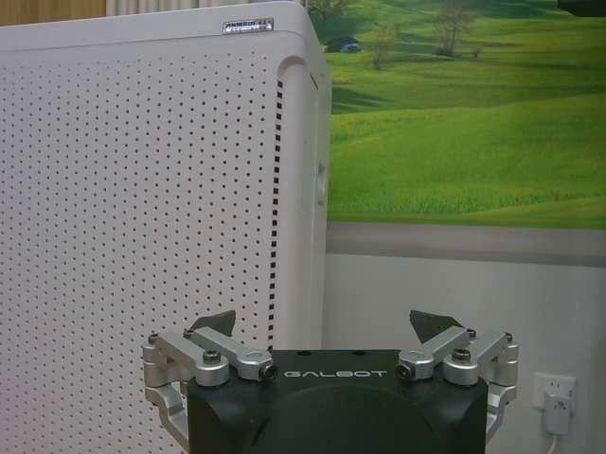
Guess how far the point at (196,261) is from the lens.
513 millimeters
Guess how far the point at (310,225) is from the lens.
584 millimeters
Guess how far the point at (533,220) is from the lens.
872 millimeters
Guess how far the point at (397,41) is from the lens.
933 millimeters
